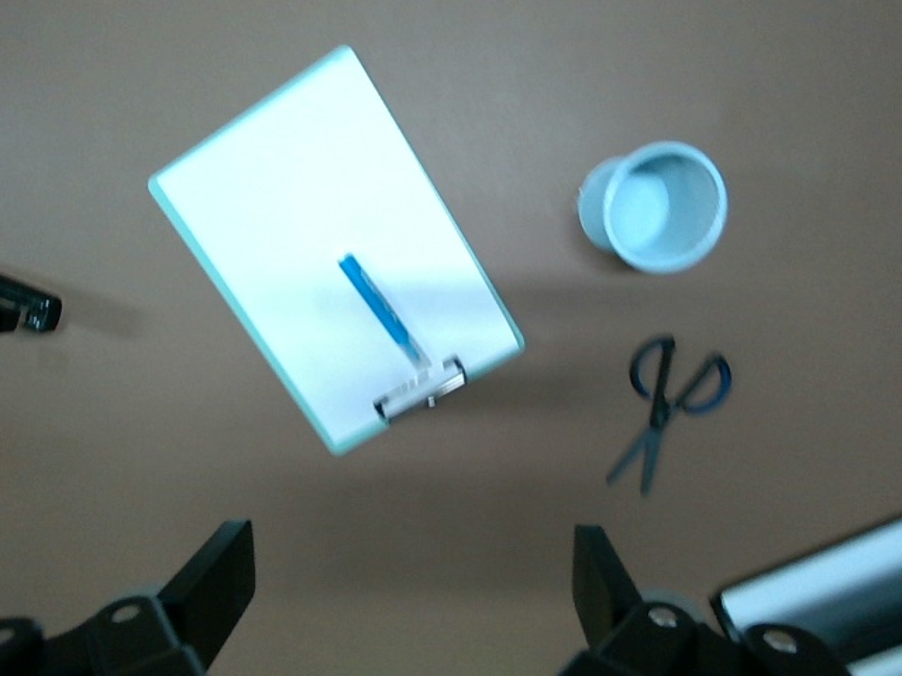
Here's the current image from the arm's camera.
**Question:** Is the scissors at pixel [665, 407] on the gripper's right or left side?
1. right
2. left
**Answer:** 1

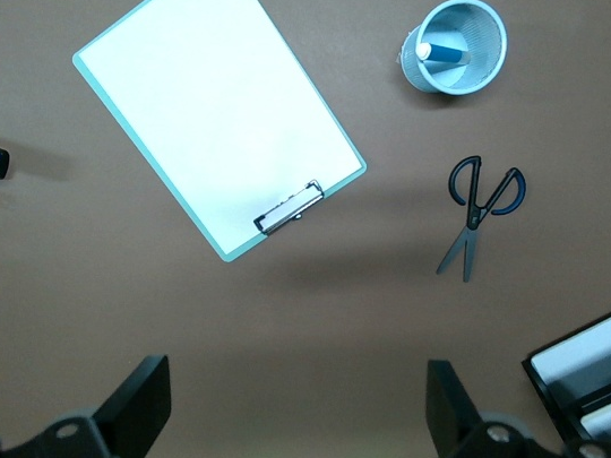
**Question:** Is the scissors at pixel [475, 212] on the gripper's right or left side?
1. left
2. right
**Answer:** 2

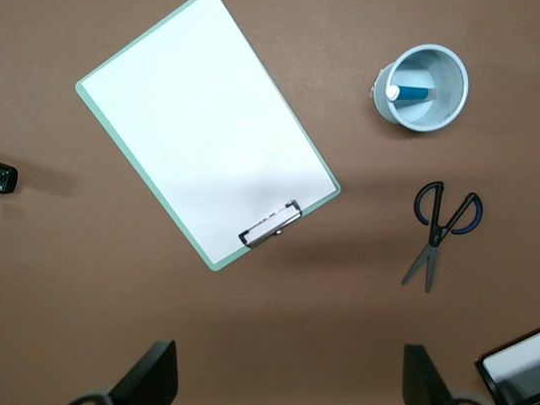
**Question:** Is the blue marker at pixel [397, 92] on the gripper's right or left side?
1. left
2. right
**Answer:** 2

